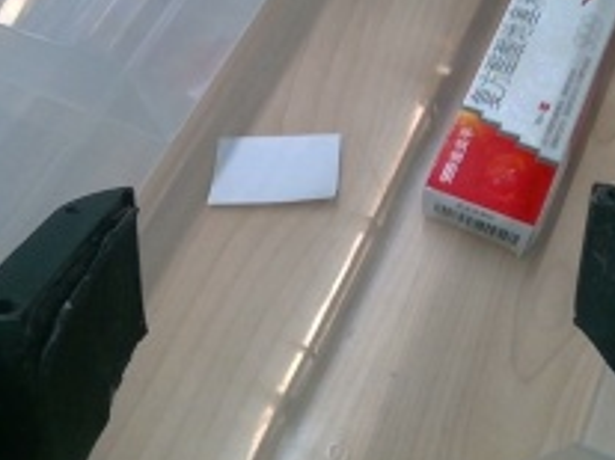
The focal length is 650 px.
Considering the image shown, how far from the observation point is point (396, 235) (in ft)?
0.799

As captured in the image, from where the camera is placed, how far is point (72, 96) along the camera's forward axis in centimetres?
29.2

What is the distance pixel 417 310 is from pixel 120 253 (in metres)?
0.158

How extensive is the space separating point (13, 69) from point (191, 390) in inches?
7.26

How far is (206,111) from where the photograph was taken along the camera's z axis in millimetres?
278

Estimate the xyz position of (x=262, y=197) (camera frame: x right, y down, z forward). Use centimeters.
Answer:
(-1.8, -1.3, 25.6)

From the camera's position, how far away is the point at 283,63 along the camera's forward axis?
0.282 metres

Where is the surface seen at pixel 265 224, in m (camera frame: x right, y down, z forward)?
(-0.016, -0.003, 0.253)

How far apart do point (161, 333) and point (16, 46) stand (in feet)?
0.570

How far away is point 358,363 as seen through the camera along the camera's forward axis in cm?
22.7

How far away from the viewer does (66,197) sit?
27.1cm

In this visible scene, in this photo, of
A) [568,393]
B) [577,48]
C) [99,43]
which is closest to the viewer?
[568,393]

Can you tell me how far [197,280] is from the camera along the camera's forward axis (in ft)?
0.811

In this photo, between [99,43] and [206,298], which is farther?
[99,43]

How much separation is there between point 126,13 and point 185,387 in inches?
7.35

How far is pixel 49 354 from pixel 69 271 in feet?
0.037

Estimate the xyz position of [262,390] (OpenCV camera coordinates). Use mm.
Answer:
(-16, 55, 227)

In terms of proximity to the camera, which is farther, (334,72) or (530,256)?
(334,72)

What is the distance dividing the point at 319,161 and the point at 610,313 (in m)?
0.172

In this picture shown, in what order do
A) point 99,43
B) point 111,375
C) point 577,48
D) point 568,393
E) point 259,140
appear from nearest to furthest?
point 111,375 → point 568,393 → point 577,48 → point 259,140 → point 99,43

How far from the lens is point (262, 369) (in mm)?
230

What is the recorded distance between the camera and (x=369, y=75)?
10.77 inches

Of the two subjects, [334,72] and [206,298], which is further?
[334,72]
